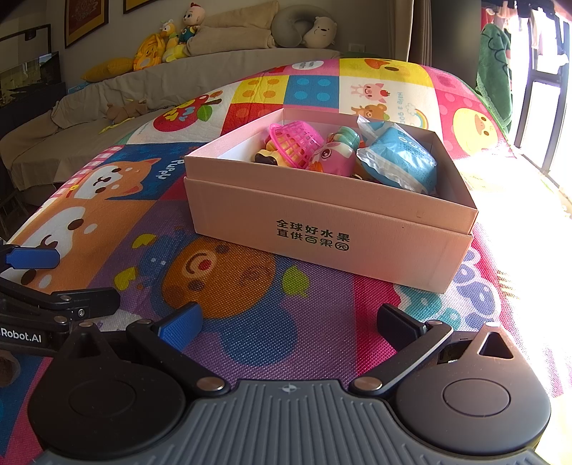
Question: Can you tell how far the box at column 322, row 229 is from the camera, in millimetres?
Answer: around 166 millimetres

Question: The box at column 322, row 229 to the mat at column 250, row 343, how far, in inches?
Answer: around 3.2 inches

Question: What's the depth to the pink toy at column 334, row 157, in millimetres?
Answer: around 217 millimetres

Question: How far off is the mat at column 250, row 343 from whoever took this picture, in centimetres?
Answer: around 14.0 centimetres

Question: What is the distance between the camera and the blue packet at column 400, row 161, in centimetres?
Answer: around 18.8 centimetres

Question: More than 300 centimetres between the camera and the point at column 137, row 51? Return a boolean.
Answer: false

